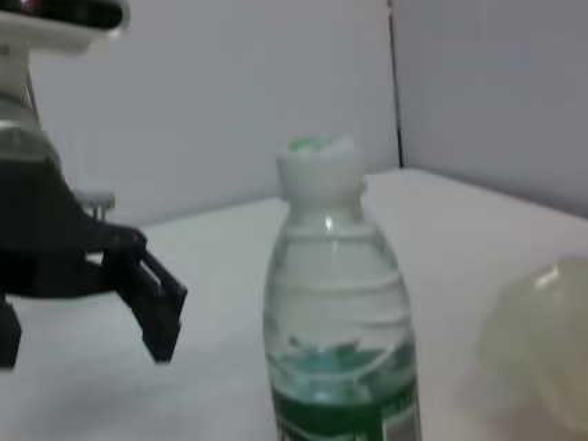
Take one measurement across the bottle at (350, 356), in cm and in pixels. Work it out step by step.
Actual span ≈ 5.7 cm
Endpoints: (267, 364), (415, 350)
Span in the image = √((415 − 267)² + (364 − 350)²) = 149 px
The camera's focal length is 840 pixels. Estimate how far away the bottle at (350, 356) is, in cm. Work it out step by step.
Distance from the camera = focal length × actual span / span in the image = 840 × 5.7 / 149 = 32.1 cm
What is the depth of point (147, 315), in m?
0.386
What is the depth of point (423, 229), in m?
0.749
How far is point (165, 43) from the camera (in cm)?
85.3
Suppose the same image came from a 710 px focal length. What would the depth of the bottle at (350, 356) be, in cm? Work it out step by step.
Distance from the camera = focal length × actual span / span in the image = 710 × 5.7 / 149 = 27.2 cm
